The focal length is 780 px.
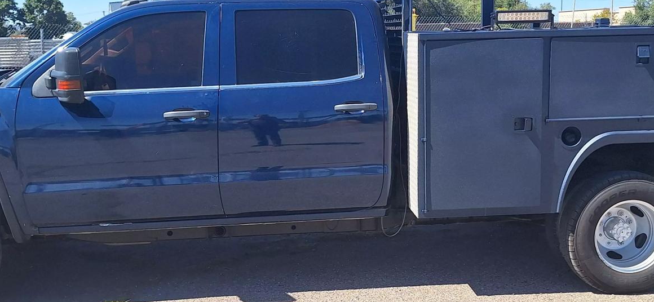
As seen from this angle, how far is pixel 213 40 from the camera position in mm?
4965

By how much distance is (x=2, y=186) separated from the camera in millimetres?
4805

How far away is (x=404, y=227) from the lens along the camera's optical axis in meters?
6.49

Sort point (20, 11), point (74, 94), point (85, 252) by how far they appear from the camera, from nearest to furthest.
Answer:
point (74, 94) < point (85, 252) < point (20, 11)

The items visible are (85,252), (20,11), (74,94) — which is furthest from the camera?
(20,11)

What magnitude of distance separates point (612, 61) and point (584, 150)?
0.59 meters

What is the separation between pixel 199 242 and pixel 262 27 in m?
2.32

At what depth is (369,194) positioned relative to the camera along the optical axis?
16.6 ft

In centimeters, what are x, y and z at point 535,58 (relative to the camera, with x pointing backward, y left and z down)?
(-483, -131, -58)

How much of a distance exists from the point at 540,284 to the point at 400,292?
1.00 m

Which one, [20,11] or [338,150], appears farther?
[20,11]

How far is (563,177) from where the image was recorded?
16.4ft

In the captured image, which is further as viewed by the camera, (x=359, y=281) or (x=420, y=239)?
(x=420, y=239)

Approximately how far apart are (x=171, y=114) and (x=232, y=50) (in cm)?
56

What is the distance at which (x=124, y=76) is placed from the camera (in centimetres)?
491

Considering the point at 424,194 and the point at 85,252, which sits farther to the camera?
the point at 85,252

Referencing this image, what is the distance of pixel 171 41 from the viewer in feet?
16.3

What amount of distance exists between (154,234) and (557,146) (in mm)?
2658

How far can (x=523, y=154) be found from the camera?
16.2 feet

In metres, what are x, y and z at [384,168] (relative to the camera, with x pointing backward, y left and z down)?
(-5.01, -0.37, 0.11)

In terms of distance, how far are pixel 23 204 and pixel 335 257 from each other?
91.3 inches

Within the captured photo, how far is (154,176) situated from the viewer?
487 centimetres

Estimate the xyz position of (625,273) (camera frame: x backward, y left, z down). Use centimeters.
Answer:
(-504, -196, 81)
